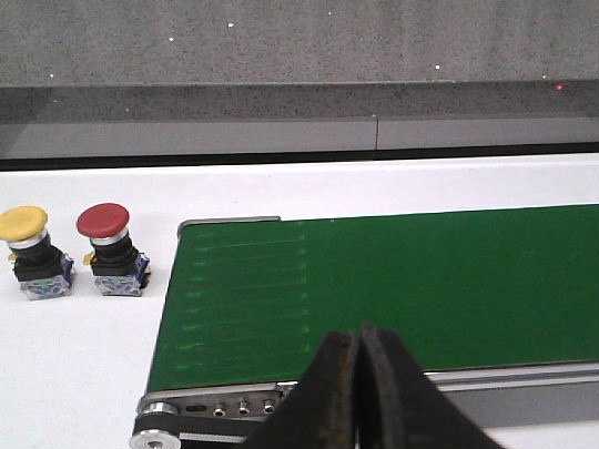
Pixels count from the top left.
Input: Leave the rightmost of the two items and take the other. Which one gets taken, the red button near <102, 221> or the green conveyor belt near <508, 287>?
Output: the red button
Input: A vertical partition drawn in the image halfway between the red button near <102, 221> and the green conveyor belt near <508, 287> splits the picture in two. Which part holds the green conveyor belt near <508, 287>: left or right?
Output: right
